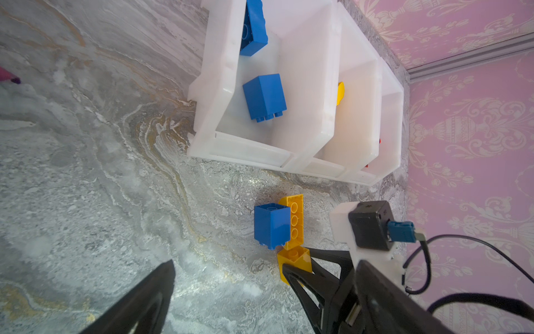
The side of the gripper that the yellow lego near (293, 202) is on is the right.
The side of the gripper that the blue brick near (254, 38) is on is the left.
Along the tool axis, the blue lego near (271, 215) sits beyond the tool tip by ten centimetres.
